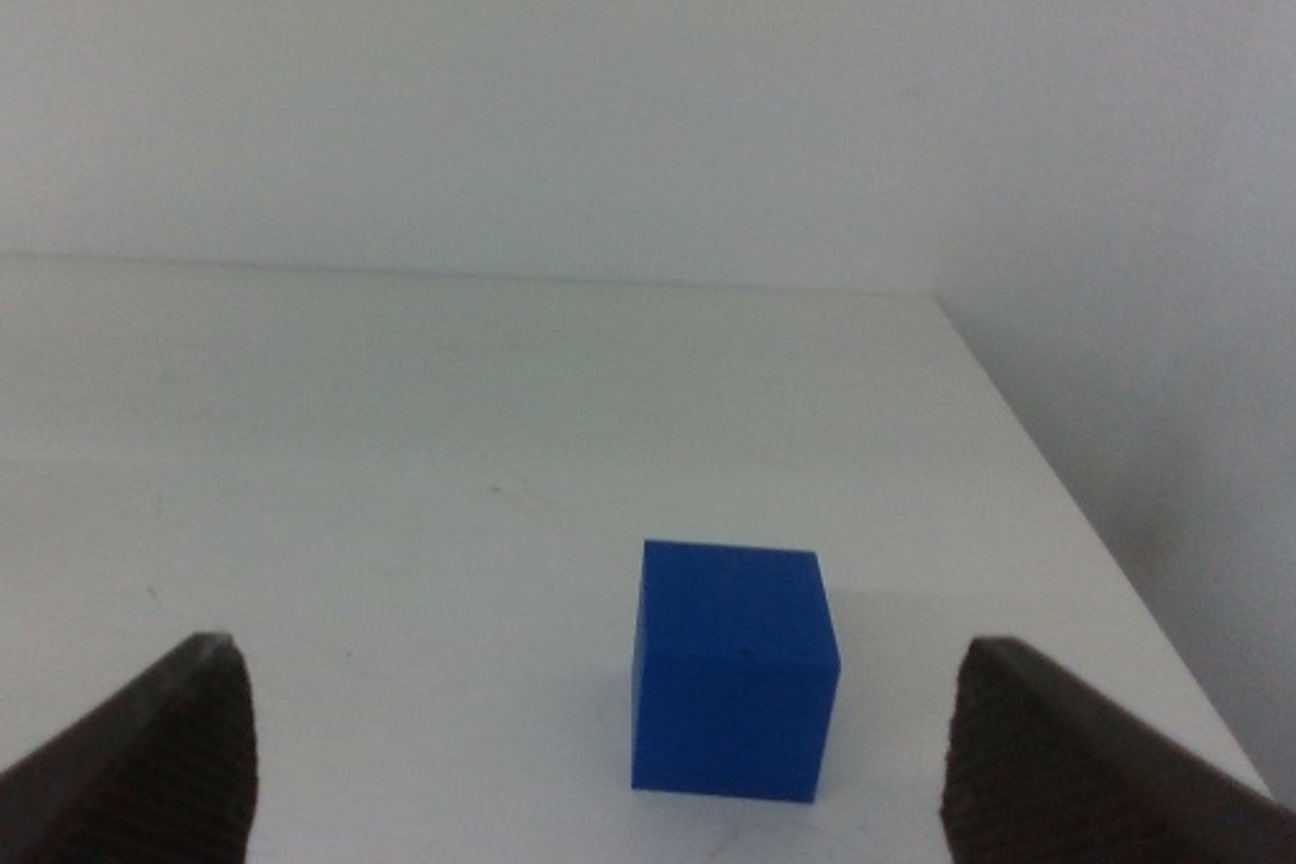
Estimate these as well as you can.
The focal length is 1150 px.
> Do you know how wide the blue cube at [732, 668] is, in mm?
50
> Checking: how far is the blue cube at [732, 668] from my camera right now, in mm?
288
